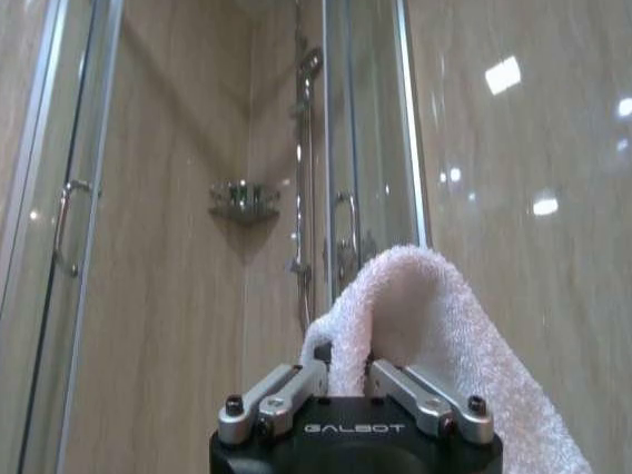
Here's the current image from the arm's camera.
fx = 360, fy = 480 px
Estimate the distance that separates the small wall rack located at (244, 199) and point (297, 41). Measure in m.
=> Roughly 0.64 m
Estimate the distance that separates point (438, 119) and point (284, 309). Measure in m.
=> Roughly 0.81 m
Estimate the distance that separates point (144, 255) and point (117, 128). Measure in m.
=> Roughly 0.35 m
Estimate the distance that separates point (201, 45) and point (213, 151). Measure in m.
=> Roughly 0.40 m
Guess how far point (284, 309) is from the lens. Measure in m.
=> Roughly 1.50 m
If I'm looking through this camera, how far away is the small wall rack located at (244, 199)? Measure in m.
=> Roughly 1.61 m
